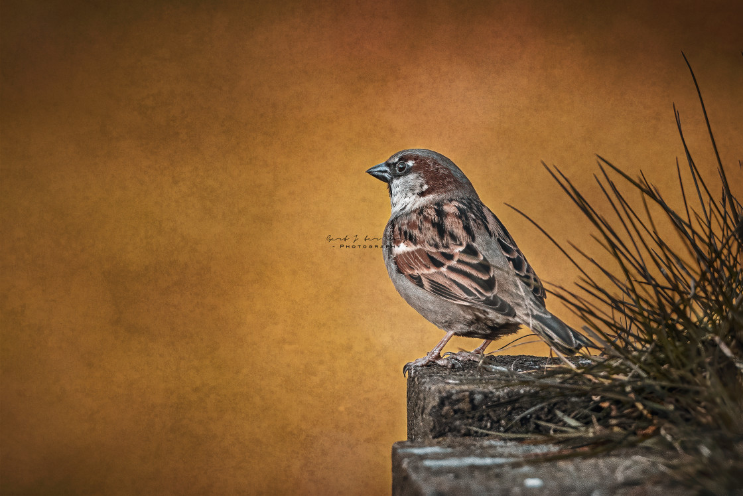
does the bird near 460,260 exceed 190 mm in distance from the camera
Write 1 for yes and 0 for no.
Answer: 1
Depth to the point at 702,413, please. (in millimetres)
Answer: About 275 mm
How far from the camera would you say the point at 505,315 is (millimetres)?
Answer: About 409 mm
